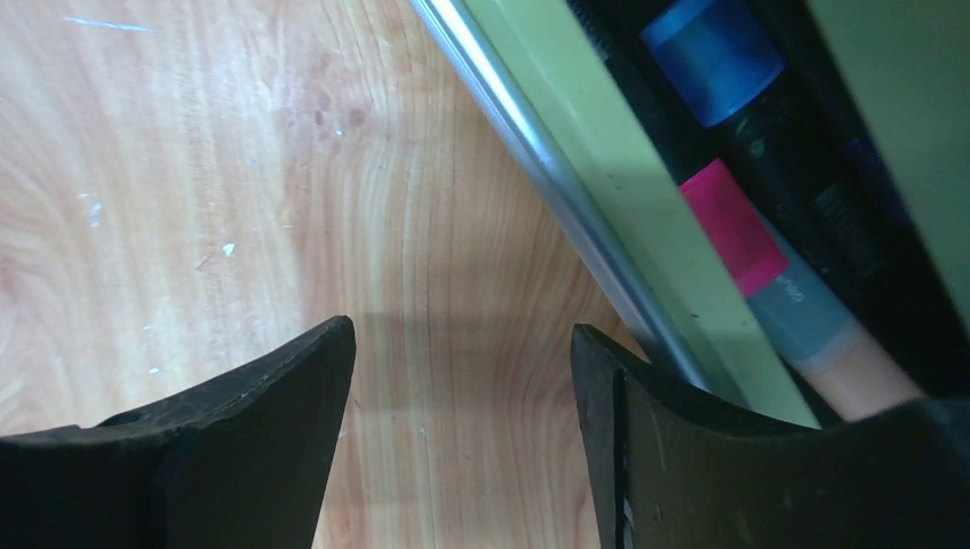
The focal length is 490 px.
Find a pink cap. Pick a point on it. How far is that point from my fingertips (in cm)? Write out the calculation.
Where the fingertips would meet: pixel (460, 331), depth ≈ 14.9 cm
Pink cap: pixel (753, 257), depth ≈ 11.9 cm
Ahead = object depth - fingertip depth = 11.9 - 14.9 = -3.0 cm
Right of the fingertips ≈ 7.2 cm
Down from the fingertips ≈ -2.1 cm
Distance = √(ahead² + right² + down²) = √((-3.0)² + 7.2² + (-2.1)²) = 8.1 cm
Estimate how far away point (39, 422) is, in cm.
15.7
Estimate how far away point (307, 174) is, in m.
0.154
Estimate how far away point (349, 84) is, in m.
0.151
